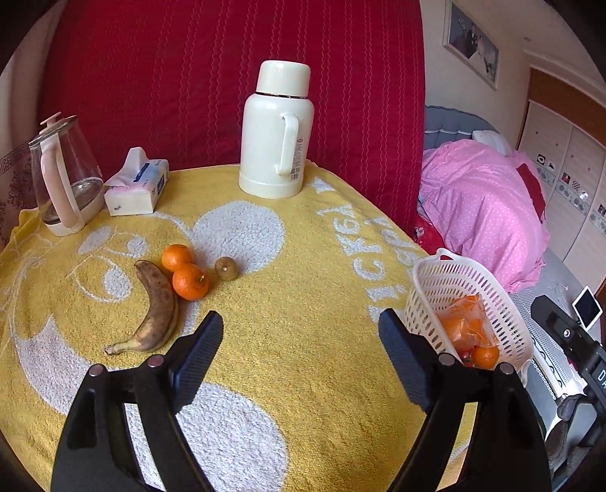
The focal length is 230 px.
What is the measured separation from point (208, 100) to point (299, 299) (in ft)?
2.363

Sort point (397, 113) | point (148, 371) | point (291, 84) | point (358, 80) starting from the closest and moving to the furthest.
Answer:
point (148, 371), point (291, 84), point (358, 80), point (397, 113)

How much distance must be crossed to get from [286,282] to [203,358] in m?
0.185

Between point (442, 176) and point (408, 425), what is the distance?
1.324m

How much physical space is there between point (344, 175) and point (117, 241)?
83.1cm

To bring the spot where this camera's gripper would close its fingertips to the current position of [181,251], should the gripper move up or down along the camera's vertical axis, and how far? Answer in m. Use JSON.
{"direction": "up", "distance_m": 0.033}

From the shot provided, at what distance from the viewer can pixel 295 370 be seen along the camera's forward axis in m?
0.191

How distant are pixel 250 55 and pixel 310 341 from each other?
86.4 cm

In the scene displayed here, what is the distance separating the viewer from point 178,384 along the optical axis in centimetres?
6.2

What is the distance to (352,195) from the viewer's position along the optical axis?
0.482 metres

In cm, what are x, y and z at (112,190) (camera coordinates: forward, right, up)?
(27.9, -30.7, 9.8)

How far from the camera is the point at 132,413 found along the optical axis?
12.2cm

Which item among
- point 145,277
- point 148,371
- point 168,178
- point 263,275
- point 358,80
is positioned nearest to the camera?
point 148,371

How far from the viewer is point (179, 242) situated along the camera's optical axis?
28.4cm

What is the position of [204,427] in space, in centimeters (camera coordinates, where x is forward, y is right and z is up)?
(13.5, -7.7, -14.3)

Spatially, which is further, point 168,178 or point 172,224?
point 168,178

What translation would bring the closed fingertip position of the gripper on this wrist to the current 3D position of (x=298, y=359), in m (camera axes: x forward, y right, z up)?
(0.068, -0.002, -0.067)

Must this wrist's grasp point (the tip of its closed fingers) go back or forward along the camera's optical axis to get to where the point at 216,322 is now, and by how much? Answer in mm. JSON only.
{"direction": "back", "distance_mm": 27}

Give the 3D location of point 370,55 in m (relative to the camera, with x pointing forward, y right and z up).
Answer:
(0.705, 0.301, 0.833)

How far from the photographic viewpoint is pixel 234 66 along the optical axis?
0.583 metres

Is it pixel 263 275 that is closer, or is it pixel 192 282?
pixel 192 282

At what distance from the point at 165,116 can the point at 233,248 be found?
24.57 inches

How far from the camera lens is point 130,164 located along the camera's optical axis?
0.328m

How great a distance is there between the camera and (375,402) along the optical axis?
17.1 cm

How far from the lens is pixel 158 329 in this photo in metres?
0.174

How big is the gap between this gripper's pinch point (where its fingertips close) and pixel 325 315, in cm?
12.0

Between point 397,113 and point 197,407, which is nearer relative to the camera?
point 197,407
